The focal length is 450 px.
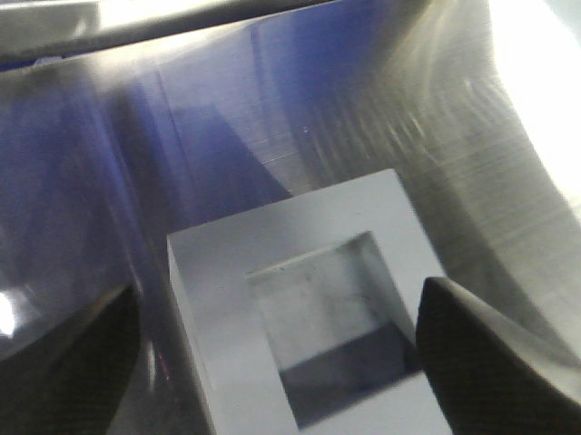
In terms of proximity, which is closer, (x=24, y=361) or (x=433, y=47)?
(x=24, y=361)

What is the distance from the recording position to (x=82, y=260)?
0.741 ft

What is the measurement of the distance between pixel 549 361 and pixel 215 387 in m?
0.101

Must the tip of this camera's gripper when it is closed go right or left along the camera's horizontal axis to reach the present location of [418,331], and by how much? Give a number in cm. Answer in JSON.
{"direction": "right", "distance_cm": 3.8}

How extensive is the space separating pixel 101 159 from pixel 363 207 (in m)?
0.151

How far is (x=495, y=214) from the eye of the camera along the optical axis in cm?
29.1

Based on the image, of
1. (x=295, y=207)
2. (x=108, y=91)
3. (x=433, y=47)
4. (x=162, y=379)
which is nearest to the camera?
(x=295, y=207)

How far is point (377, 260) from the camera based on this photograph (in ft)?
0.577

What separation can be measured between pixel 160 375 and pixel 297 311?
89 millimetres

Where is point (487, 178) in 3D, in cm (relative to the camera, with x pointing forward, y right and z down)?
(30.0, 13.8, -1.3)

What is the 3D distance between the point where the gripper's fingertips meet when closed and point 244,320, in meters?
0.040

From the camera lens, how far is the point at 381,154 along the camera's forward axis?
0.945 feet

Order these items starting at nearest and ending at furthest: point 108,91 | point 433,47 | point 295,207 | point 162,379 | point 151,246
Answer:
1. point 295,207
2. point 162,379
3. point 151,246
4. point 108,91
5. point 433,47

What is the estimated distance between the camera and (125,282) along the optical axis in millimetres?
227

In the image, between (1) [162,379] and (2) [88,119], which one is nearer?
(1) [162,379]

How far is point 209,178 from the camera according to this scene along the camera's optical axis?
0.843 ft

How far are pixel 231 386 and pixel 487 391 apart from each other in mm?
85

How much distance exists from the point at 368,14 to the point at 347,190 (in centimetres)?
20.7

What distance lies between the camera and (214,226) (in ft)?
0.541

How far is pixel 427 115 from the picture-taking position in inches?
12.13

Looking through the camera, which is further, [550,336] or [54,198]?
[550,336]

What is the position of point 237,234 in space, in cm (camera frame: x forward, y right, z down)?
(16.6, -1.6, 1.3)

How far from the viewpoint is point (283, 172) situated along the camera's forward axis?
26.8 cm

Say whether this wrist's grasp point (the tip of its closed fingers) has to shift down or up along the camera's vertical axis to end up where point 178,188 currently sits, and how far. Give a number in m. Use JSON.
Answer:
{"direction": "up", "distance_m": 0.036}

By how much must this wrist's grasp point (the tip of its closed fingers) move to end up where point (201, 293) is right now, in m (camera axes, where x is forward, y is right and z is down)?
(0.035, -0.028, 0.003)

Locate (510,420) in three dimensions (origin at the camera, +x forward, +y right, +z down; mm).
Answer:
(80, 41, 40)

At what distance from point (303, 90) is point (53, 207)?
0.165 m
